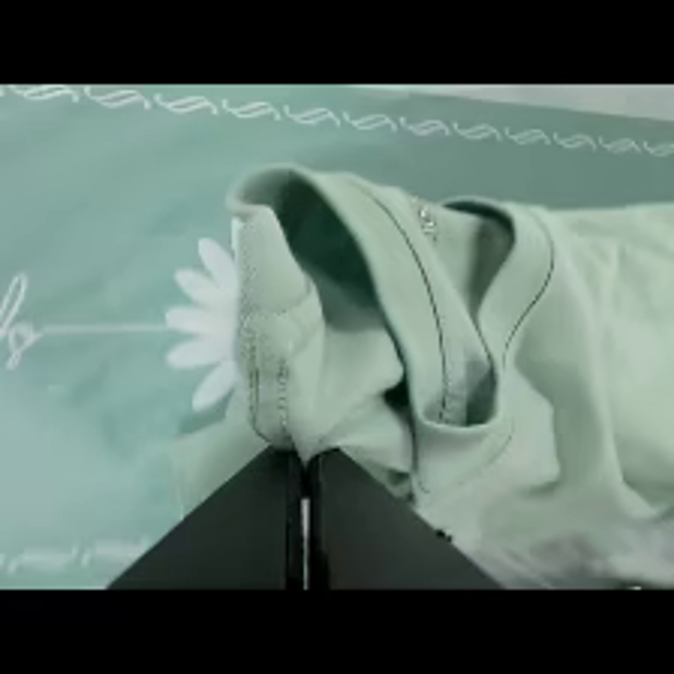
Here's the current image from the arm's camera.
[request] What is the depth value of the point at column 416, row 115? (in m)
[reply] Approx. 0.421m.
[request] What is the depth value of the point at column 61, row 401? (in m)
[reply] Approx. 0.366m.
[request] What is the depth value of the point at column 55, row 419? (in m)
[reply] Approx. 0.366m.
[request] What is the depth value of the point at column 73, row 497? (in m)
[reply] Approx. 0.370m.
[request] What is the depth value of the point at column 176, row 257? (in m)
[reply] Approx. 0.380m.
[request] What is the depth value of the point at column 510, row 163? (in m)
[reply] Approx. 0.442m.
